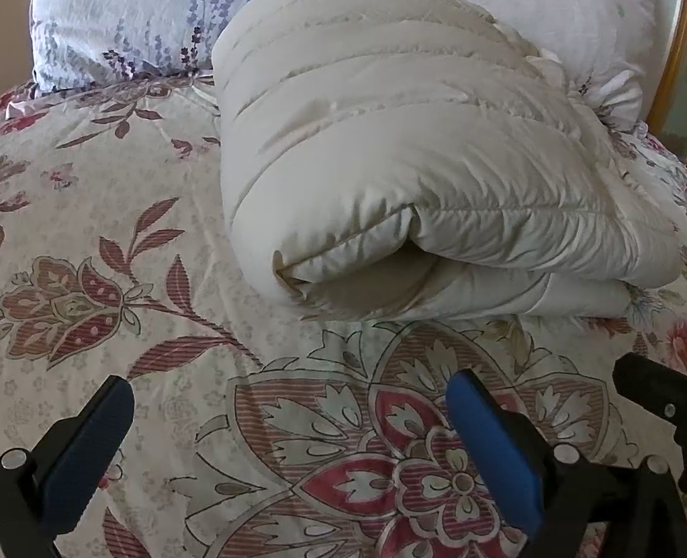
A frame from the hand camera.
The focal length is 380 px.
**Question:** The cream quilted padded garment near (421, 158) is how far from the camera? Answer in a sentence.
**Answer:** The image puts the cream quilted padded garment near (421, 158) at a depth of 0.105 meters.

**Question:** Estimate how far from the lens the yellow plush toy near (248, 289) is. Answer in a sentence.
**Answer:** I don't see any yellow plush toy in this image.

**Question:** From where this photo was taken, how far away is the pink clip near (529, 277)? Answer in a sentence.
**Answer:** This image doesn't seem to have a pink clip in it.

